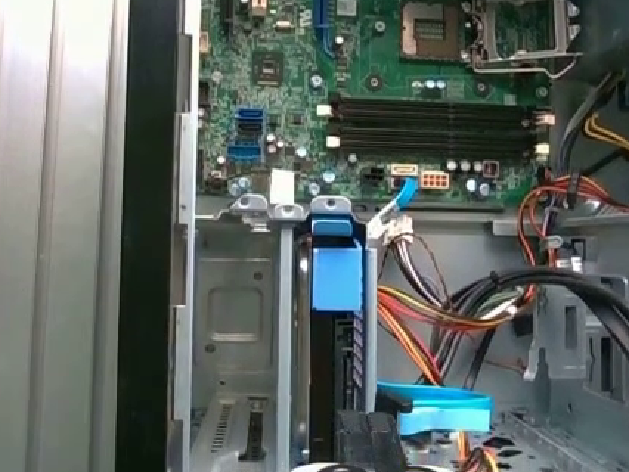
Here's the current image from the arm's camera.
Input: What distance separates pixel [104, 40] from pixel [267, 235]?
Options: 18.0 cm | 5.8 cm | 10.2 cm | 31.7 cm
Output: 18.0 cm
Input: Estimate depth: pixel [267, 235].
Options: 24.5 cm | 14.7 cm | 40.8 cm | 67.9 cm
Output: 40.8 cm
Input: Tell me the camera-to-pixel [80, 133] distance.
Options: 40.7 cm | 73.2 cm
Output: 40.7 cm
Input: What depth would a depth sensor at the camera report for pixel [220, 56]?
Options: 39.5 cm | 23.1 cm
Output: 39.5 cm
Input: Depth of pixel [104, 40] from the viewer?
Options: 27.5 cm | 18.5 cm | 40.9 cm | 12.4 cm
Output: 40.9 cm
